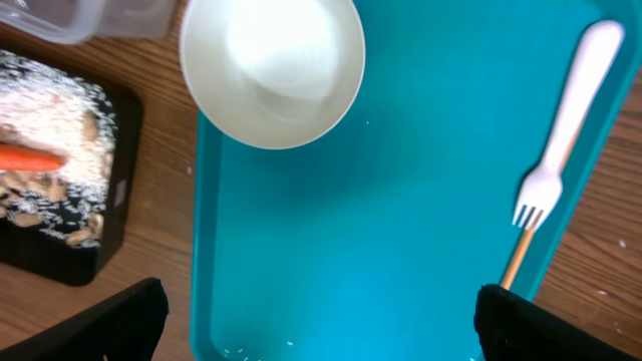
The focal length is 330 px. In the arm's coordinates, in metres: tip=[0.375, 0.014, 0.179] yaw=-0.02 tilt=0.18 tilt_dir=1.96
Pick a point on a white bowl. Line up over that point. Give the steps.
White bowl: pixel (273, 53)
Spot straight below the gripper: (337, 158)
Error right in the picture ≈ -0.050 m
Error up in the picture ≈ 0.081 m
Picture right, in the arm's axes = (cos(yaw), sin(yaw)) = (cos(-0.02), sin(-0.02)) = (1.000, -0.020)
Picture up, in the arm's axes = (-sin(yaw), cos(yaw)) = (0.020, 1.000)
Move = error right × picture right + error up × picture up = -0.050 × (1.000, -0.020) + 0.081 × (0.020, 1.000) = (-0.048, 0.082) m
Target = tip + move = (0.375, 0.014) + (-0.048, 0.082) = (0.327, 0.096) m
Length of the move = √((-0.048)² + 0.082²) = 0.095 m
Lined up before moving (within 0.02 m)? 0.095 ≥ 0.02, so no
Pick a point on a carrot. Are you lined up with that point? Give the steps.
Carrot: pixel (21, 158)
Spot straight below the gripper: (337, 158)
Error right in the picture ≈ -0.257 m
Error up in the picture ≈ -0.002 m
Picture right, in the arm's axes = (cos(yaw), sin(yaw)) = (cos(-0.02), sin(-0.02)) = (1.000, -0.020)
Picture up, in the arm's axes = (-sin(yaw), cos(yaw)) = (0.020, 1.000)
Move = error right × picture right + error up × picture up = -0.257 × (1.000, -0.020) + (-0.002) × (0.020, 1.000) = (-0.257, 0.003) m
Target = tip + move = (0.375, 0.014) + (-0.257, 0.003) = (0.118, 0.017) m
Length of the move = √((-0.257)² + 0.003²) = 0.257 m
Lined up (within 0.02 m)? 0.257 ≥ 0.02, so no
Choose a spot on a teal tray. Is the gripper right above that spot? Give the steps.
Teal tray: pixel (355, 234)
Spot straight below the gripper: (337, 158)
Error right in the picture ≈ 0.018 m
Error up in the picture ≈ -0.069 m
Picture right, in the arm's axes = (cos(yaw), sin(yaw)) = (cos(-0.02), sin(-0.02)) = (1.000, -0.020)
Picture up, in the arm's axes = (-sin(yaw), cos(yaw)) = (0.020, 1.000)
Move = error right × picture right + error up × picture up = 0.018 × (1.000, -0.020) + (-0.069) × (0.020, 1.000) = (0.017, -0.069) m
Target = tip + move = (0.375, 0.014) + (0.017, -0.069) = (0.392, -0.055) m
Length of the move = √(0.017² + (-0.069)²) = 0.071 m
Lined up (within 0.02 m)? 0.071 ≥ 0.02, so no
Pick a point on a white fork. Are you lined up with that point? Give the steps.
White fork: pixel (603, 36)
Spot straight below the gripper: (337, 158)
Error right in the picture ≈ 0.177 m
Error up in the picture ≈ 0.093 m
Picture right, in the arm's axes = (cos(yaw), sin(yaw)) = (cos(-0.02), sin(-0.02)) = (1.000, -0.020)
Picture up, in the arm's axes = (-sin(yaw), cos(yaw)) = (0.020, 1.000)
Move = error right × picture right + error up × picture up = 0.177 × (1.000, -0.020) + 0.093 × (0.020, 1.000) = (0.179, 0.089) m
Target = tip + move = (0.375, 0.014) + (0.179, 0.089) = (0.554, 0.103) m
Length of the move = √(0.179² + 0.089²) = 0.200 m
Lined up (within 0.02 m)? 0.200 ≥ 0.02, so no
